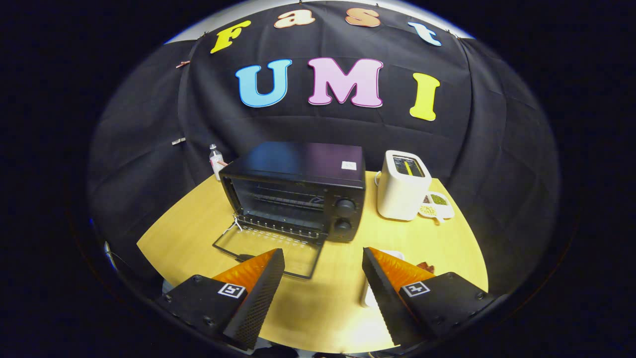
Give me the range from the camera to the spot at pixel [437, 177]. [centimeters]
Around 82.5 centimeters.

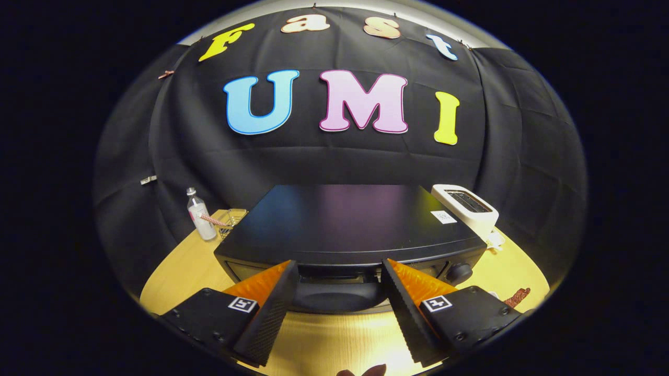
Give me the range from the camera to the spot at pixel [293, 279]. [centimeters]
Around 12.0 centimeters.

